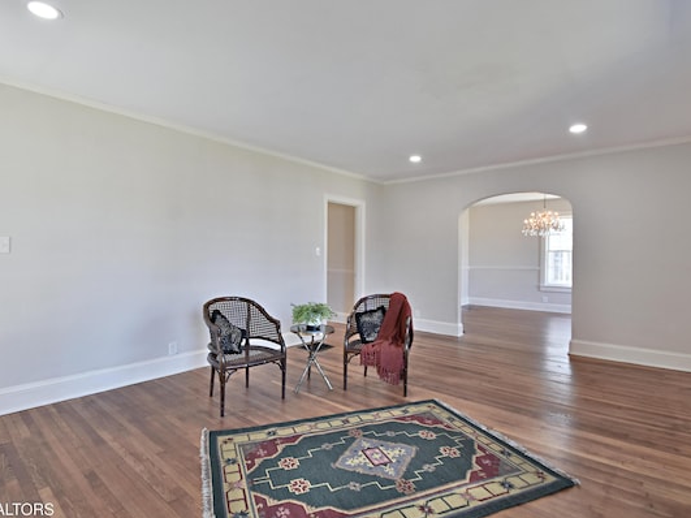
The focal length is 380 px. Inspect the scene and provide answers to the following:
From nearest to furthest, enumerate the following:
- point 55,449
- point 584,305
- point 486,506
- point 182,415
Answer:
point 486,506
point 55,449
point 182,415
point 584,305

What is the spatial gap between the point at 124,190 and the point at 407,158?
338 centimetres

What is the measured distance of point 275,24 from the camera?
7.04 ft

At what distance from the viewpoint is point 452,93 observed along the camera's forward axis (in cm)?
302

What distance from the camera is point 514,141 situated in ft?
14.1

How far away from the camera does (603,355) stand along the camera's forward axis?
4.61 metres

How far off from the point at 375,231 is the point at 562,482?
497 centimetres

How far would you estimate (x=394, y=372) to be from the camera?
343 cm

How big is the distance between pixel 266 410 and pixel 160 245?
201 centimetres

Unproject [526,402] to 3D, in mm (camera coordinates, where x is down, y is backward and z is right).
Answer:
(1247, -3246, 1574)

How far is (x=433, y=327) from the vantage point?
619cm

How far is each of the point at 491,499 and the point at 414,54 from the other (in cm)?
265

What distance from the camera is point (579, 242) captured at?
4791mm

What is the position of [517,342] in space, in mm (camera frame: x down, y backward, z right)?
(1231, -5496, 2532)

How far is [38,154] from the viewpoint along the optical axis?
10.3 feet

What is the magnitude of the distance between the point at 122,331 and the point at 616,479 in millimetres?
3994

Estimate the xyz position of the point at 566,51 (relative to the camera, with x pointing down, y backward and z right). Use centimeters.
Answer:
(-132, -236, 141)

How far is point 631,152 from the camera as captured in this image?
14.6ft

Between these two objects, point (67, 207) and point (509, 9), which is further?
point (67, 207)

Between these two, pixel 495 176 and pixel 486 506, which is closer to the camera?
pixel 486 506

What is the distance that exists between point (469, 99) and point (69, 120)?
3.42 m

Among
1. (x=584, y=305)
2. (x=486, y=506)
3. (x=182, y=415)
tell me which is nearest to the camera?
(x=486, y=506)

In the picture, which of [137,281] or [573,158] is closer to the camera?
[137,281]
